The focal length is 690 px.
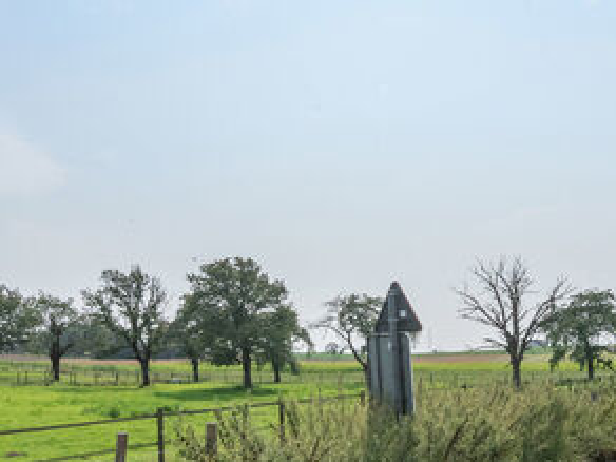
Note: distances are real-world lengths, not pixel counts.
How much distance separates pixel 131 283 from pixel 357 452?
52.8m

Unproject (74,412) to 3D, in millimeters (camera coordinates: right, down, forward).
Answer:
(-9384, 7543, 29187)

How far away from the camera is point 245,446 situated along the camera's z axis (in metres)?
6.46

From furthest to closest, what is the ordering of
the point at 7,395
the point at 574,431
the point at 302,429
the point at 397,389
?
the point at 7,395, the point at 574,431, the point at 397,389, the point at 302,429

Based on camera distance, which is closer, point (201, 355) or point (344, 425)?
point (344, 425)

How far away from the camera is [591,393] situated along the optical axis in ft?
48.9

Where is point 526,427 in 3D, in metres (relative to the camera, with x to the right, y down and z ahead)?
(3.33, 2.99, 10.04)

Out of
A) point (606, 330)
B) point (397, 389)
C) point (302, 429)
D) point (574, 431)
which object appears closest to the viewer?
point (302, 429)

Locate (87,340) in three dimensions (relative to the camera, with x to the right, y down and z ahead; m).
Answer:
(-23.70, 12.29, 77.93)

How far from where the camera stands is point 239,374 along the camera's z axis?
6768 cm

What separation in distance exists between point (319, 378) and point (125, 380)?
1595 cm

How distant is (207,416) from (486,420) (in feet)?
51.2

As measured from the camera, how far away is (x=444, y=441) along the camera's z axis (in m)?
7.59

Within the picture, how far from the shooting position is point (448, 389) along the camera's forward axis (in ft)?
34.3

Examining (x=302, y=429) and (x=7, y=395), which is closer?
(x=302, y=429)

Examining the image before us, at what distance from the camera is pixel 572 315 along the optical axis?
147 ft

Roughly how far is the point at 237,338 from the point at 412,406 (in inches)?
1649

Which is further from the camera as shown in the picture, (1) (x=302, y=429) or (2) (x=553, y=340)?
(2) (x=553, y=340)

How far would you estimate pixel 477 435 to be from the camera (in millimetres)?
7723

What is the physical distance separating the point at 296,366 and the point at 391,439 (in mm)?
46993

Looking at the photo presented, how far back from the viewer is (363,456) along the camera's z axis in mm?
7239

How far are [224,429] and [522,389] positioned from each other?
7.19 meters

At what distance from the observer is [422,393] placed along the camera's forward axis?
10092mm
